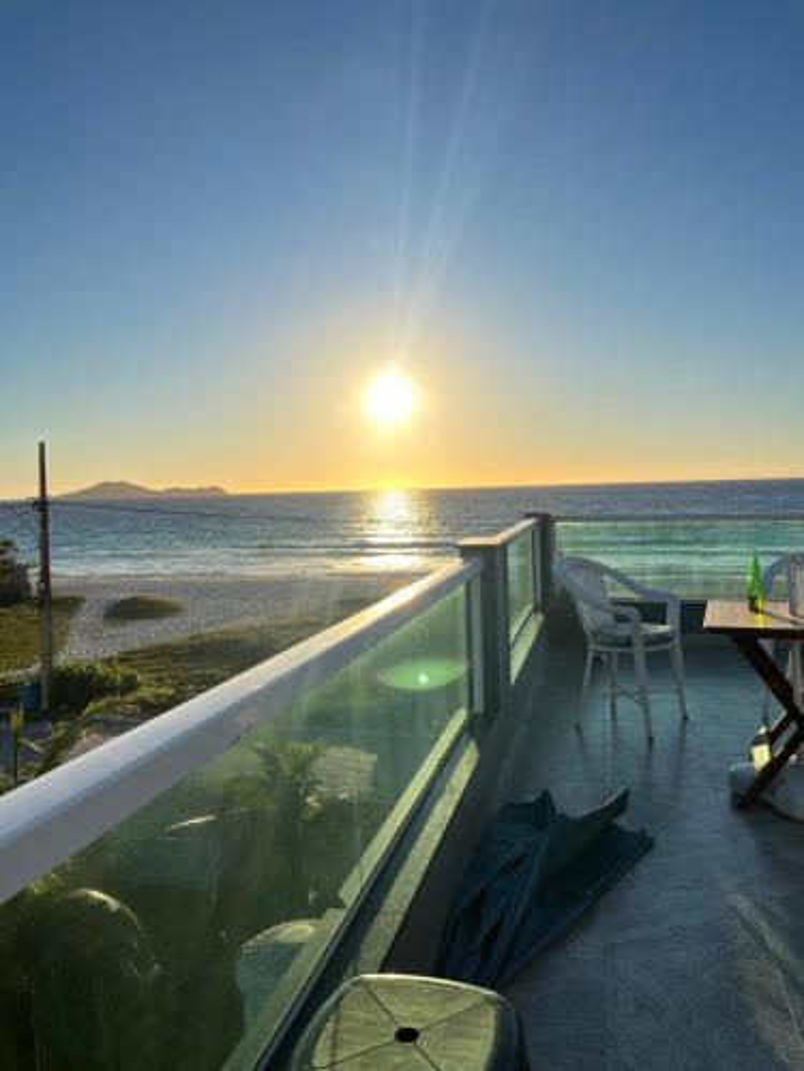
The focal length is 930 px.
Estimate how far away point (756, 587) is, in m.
4.43
